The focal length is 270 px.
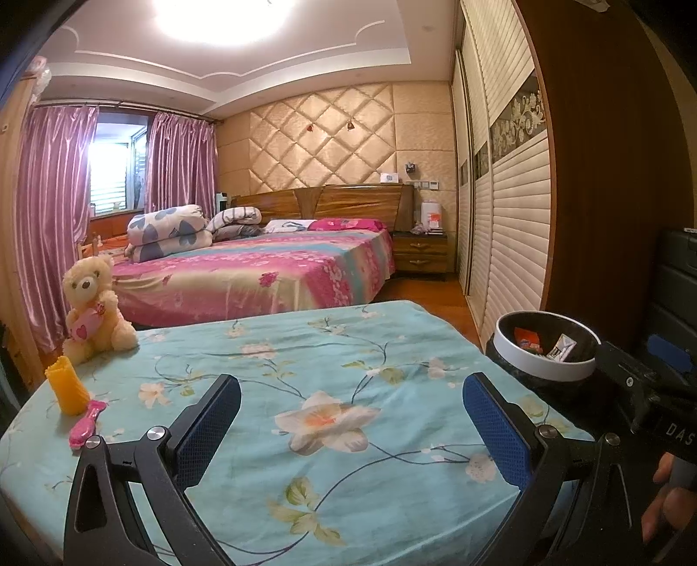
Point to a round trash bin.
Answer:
(547, 368)

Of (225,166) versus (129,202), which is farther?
(225,166)

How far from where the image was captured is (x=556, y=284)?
0.503 m

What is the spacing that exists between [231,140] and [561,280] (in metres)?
3.584

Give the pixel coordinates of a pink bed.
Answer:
(262, 270)

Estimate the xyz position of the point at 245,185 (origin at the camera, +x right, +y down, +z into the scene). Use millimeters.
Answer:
(-1295, -1419, 2854)

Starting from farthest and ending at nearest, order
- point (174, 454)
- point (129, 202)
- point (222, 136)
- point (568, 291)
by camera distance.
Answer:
1. point (222, 136)
2. point (129, 202)
3. point (568, 291)
4. point (174, 454)

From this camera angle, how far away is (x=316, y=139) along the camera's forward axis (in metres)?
2.523

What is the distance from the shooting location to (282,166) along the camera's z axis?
8.850 ft

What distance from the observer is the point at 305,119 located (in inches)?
97.08

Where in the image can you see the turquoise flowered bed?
[305,370]

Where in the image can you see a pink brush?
[85,425]

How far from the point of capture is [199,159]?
2.389 meters

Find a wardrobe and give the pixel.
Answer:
(514, 218)

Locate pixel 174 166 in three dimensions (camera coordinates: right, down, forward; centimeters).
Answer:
(-185.3, -142.0, 209.9)

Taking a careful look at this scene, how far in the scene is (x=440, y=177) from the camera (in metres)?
2.338

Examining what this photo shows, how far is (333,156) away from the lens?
2541 millimetres

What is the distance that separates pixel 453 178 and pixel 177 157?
2804 mm

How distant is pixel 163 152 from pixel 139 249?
4.993 ft

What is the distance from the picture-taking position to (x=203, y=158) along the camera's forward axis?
2435mm

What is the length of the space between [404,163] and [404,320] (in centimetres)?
240.8

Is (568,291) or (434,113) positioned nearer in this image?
(568,291)

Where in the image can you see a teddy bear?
(94, 305)
